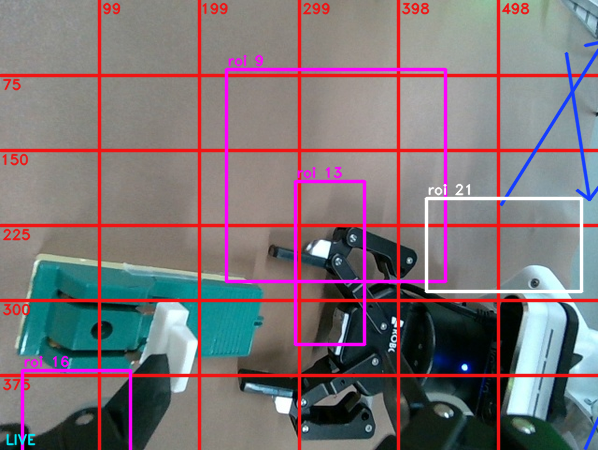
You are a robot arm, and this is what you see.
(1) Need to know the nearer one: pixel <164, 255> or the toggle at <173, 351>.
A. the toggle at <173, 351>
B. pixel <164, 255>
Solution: A
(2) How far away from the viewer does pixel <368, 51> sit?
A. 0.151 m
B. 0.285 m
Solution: B
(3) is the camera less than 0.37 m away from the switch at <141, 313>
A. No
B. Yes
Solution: B
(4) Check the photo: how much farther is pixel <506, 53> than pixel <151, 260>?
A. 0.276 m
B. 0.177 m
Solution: B
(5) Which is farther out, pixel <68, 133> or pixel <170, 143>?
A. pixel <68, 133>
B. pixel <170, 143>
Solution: B
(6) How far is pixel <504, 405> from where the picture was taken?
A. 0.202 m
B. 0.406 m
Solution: A
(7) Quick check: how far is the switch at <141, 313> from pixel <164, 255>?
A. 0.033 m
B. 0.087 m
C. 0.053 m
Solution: C
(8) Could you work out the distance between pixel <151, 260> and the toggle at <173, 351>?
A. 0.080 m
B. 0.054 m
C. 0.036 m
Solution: A
